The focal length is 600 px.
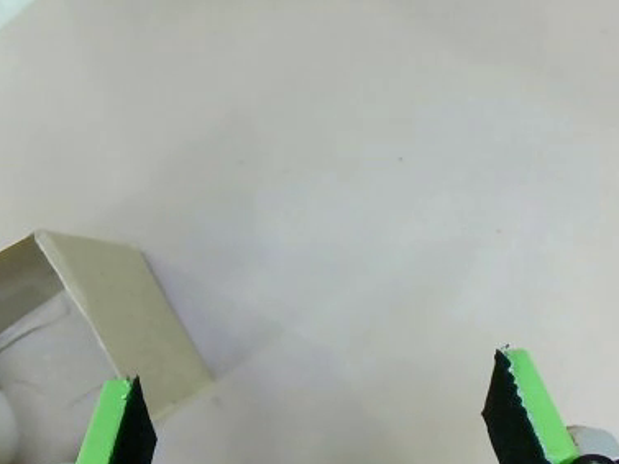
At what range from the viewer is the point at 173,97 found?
31.2 cm

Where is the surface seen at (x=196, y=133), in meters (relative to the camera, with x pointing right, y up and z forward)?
(-0.059, 0.052, 0.307)

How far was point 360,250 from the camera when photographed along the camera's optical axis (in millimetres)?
288

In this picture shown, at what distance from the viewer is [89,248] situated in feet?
0.801

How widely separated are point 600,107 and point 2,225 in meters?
0.338

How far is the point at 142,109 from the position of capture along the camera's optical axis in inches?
12.33

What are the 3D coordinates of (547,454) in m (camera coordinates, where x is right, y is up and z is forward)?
(0.043, -0.040, 0.096)

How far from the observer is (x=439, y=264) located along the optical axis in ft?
0.926

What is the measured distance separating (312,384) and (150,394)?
92 mm

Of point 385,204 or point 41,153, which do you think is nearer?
point 385,204

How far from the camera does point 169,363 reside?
25.0cm

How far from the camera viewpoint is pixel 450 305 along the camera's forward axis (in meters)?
0.279

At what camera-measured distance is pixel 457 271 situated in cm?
28.1

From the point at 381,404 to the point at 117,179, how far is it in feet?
0.592

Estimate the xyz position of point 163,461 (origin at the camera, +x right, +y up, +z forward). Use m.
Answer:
(-0.075, -0.119, 0.286)

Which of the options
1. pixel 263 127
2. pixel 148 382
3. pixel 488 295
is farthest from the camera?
pixel 263 127

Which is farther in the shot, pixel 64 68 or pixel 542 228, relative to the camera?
pixel 64 68

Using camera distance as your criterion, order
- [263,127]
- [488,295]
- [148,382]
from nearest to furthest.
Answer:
[148,382] < [488,295] < [263,127]

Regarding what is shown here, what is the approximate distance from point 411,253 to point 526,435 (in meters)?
0.181

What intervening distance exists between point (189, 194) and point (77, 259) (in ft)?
0.290

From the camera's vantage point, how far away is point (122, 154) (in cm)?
31.1

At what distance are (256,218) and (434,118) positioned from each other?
0.336 ft

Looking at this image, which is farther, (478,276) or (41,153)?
(41,153)
